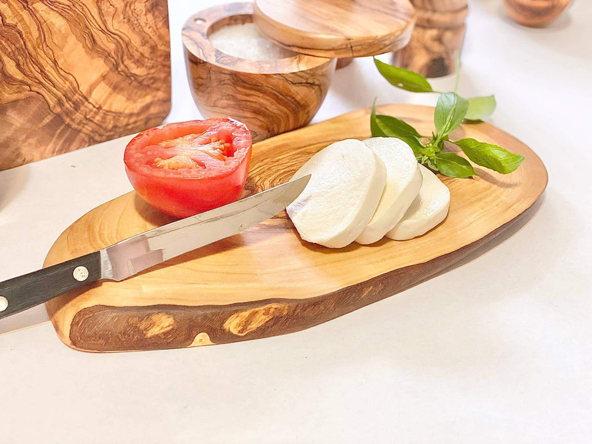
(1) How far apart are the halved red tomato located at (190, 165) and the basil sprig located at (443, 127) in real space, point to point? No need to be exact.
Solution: about 18 cm
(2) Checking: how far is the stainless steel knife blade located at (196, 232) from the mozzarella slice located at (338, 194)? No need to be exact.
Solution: about 8 cm
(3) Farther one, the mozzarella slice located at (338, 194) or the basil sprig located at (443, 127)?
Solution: the basil sprig
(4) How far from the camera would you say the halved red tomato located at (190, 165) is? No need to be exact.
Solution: about 55 cm
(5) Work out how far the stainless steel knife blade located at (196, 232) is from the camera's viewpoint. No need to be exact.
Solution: about 53 cm
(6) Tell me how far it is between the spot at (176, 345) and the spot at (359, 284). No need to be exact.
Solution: about 11 cm
